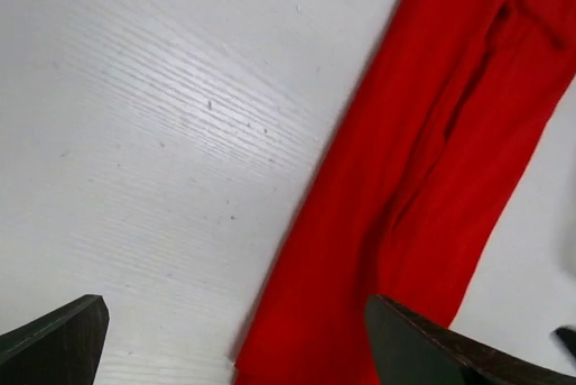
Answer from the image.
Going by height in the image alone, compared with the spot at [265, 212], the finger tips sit lower.
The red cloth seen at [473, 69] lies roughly 0.355 m from the fingertips.
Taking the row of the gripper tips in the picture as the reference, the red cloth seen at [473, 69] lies above it.
